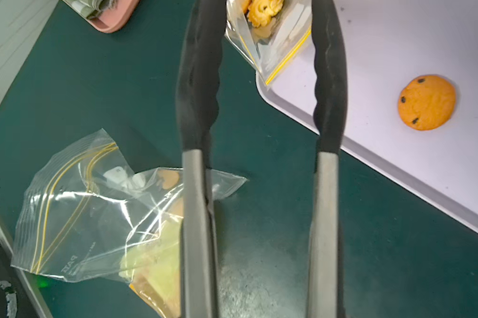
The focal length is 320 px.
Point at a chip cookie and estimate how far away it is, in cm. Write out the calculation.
Location: (427, 102)
Opposite edges: (417, 130), (436, 75)
Apparent size = sqrt((436 - 417)^2 + (130 - 75)^2) = 58 px
Physical size: about 4.5 cm
Distance from the camera = focal length * physical size / apparent size = 320 * 4.5 / 58 = 24.8 cm
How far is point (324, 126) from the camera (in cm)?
9.7
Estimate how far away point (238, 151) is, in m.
0.328
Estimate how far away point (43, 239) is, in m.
0.320
